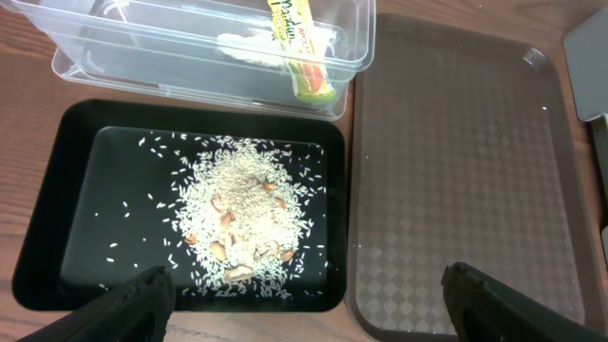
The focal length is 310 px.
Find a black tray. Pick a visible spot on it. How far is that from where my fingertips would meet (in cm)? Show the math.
Where the fingertips would meet: pixel (303, 280), depth ≈ 9.5 cm
Black tray: pixel (106, 171), depth ≈ 30.9 cm
Ahead = object depth − fingertip depth = 30.9 − 9.5 = 21.4 cm
Right of the fingertips ≈ -20.1 cm
Down from the fingertips ≈ -3.4 cm
Distance = √(ahead² + right² + down²) = √(21.4² + (-20.1)² + (-3.4)²) = 29.6 cm
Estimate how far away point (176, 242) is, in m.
0.299
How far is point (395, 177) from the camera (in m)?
0.360
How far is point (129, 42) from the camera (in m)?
0.274
